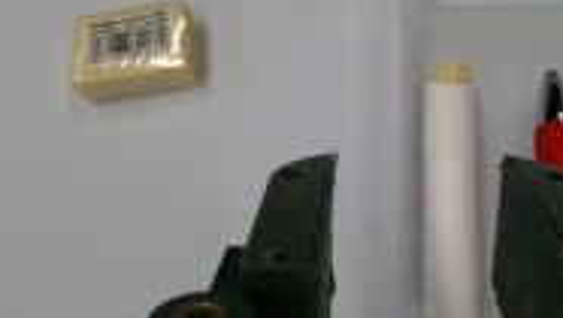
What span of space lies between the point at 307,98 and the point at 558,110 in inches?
2.64

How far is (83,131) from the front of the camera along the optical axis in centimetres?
19.5

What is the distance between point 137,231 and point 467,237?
0.283 ft

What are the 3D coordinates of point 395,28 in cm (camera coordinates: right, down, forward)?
(3.3, -3.7, 18.7)

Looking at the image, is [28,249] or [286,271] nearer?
[286,271]

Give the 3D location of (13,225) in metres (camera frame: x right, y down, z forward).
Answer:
(-0.072, 0.018, 0.188)

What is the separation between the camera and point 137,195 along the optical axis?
0.602ft

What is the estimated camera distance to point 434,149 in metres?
0.170

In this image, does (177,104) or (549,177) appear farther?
(177,104)

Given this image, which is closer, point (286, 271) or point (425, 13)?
point (286, 271)

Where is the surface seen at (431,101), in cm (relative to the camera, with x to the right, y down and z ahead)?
(4.0, -1.5, 17.3)

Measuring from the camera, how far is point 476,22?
0.182 meters

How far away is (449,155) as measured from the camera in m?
0.168

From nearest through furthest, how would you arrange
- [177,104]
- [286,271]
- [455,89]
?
[286,271] → [455,89] → [177,104]

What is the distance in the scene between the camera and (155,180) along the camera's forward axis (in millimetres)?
184

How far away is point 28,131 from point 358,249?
10.3 centimetres

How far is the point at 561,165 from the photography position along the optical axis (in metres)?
0.151

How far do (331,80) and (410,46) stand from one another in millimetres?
24

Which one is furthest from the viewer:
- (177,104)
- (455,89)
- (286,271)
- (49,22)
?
(49,22)

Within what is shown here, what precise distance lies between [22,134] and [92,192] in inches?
1.20

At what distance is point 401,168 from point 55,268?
0.095 meters

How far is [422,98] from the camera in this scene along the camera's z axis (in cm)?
17.7

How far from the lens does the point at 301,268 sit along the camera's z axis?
7.4cm
